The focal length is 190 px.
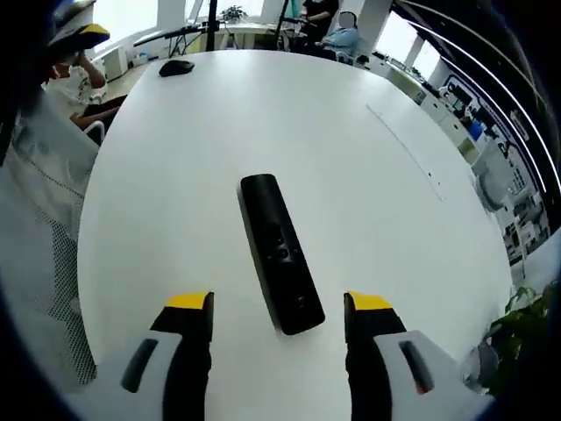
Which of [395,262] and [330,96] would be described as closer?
[395,262]

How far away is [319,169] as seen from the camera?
0.225m

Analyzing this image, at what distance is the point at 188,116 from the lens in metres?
0.240

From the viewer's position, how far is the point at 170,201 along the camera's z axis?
169mm

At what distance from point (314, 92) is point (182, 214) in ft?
1.215

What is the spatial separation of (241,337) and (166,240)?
109mm

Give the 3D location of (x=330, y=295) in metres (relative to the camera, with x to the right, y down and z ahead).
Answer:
(0.047, 0.077, 0.153)

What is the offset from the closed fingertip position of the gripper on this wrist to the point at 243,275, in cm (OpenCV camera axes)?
(-4.2, 0.0, 2.1)

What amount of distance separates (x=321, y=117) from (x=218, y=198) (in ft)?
0.764

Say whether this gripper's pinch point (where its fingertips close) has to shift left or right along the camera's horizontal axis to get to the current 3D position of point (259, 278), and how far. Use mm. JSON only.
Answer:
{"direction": "left", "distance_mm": 28}

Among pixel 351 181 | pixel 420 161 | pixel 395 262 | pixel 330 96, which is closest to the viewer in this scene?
pixel 395 262

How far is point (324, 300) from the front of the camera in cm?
14.9

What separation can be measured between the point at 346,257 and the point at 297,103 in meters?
0.282

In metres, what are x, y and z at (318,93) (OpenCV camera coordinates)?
(0.090, -0.267, 0.352)

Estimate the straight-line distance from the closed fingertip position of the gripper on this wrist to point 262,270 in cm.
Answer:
3.7

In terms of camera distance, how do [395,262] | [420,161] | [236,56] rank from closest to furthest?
[395,262]
[420,161]
[236,56]

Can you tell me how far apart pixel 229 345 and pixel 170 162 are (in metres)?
0.205

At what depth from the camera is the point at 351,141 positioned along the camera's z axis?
0.273 meters

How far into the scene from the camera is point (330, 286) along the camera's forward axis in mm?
157

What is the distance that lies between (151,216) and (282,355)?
0.180 metres

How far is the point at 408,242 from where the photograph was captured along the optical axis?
197 mm

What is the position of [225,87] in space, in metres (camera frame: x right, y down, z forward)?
(-0.108, -0.251, 0.303)

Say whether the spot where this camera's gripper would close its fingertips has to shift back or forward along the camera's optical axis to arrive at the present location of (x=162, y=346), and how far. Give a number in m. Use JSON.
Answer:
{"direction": "back", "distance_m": 0.079}

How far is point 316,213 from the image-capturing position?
192 millimetres

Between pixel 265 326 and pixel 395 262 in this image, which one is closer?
pixel 265 326

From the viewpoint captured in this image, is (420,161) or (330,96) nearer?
(420,161)

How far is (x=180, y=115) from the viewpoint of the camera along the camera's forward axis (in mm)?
239
